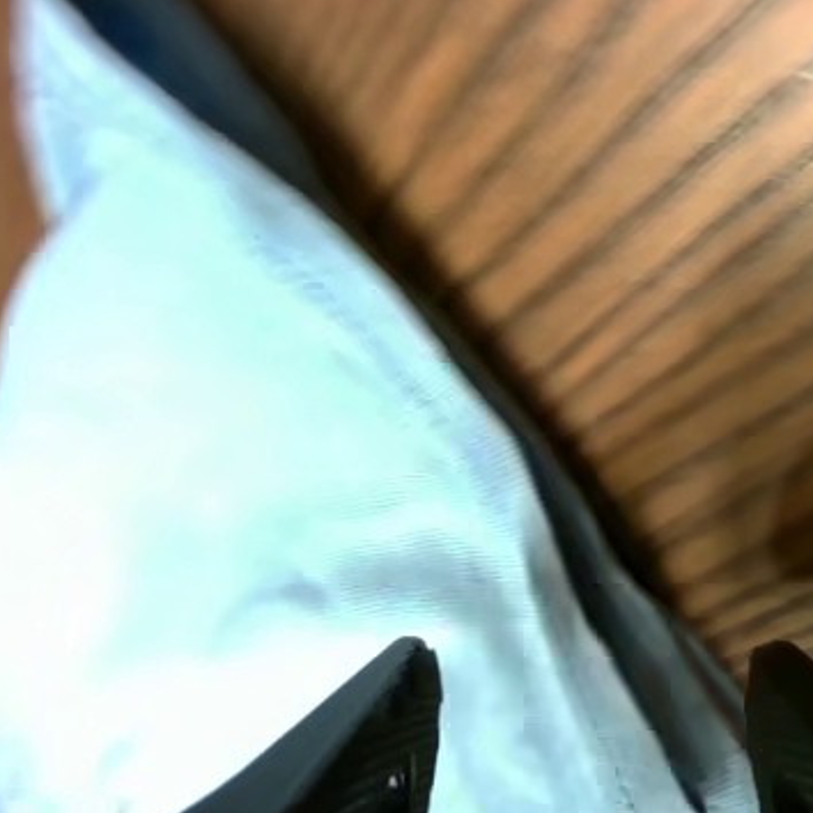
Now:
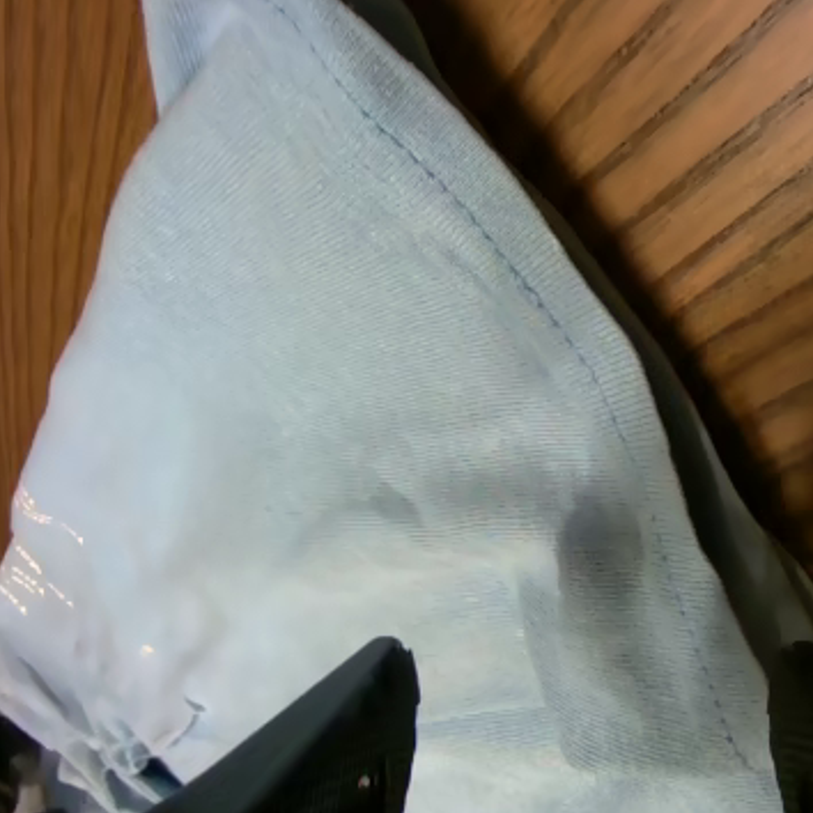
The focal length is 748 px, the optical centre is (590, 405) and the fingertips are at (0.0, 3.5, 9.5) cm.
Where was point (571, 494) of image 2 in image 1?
[470, 577]
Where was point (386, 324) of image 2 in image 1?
[287, 425]
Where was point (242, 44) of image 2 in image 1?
[129, 166]
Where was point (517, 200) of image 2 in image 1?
[402, 310]
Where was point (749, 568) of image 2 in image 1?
[640, 639]
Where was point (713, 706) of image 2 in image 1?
[612, 774]
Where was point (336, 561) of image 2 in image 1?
[254, 647]
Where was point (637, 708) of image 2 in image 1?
[544, 782]
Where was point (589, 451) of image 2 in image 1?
[482, 538]
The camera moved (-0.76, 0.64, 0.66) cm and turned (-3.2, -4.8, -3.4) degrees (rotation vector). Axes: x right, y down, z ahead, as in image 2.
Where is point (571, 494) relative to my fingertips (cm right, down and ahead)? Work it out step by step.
Same point in image 1: (470, 577)
Lens distortion: small
Without the rotation = (470, 577) rotated by (3.2, 4.8, 3.4) degrees = (526, 527)
Shift in x = 526 - 571 = -45 px
Pixels from centre = 526 - 590 = -64 px
Depth = (focal length * move right - pixels from centre * move ahead) / shift = (748 * (-0.76) - (-64) * 0.66) / (-45) = (-568.48 - (-42.24)) / (-45) = -526.24 / (-45) = 11.7 cm
Right of the camera = (x - centre x) * depth / focal length = (571 - 590) * 11.7 / 748 = -0.3 cm
Down from the camera = (y - centre y) * depth / focal length = (494 - 405) * 11.7 / 748 = 1.4 cm
Offset = (right, down, depth) - fingertips = (-0.3, 1.4, 11.7) - (0.0, 3.5, 9.5) = (-0.3, -2.1, 2.2) cm
Between the fingers? no
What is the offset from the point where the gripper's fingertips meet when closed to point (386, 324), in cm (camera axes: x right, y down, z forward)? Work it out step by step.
Same point in image 1: (287, 425)
Lens distortion: small
Without the rotation = (287, 425) rotated by (3.2, 4.8, 3.4) degrees = (358, 368)
Shift in y = 368 - 324 = 44 px
Pixels from centre = 368 - 405 = -37 px
Depth = (focal length * move down - pixels from centre * move ahead) / shift = (748 * 0.64 - (-37) * 0.66) / 44 = (478.72 - (-24.42)) / 44 = 503.14 / 44 = 11.4 cm
Right of the camera = (x - centre x) * depth / focal length = (386 - 590) * 11.4 / 748 = -3.1 cm
Down from the camera = (y - centre y) * depth / focal length = (324 - 405) * 11.4 / 748 = -1.2 cm
Offset = (right, down, depth) - fingertips = (-3.1, -1.2, 11.4) - (0.0, 3.5, 9.5) = (-3.1, -4.7, 1.9) cm
Between the fingers? no
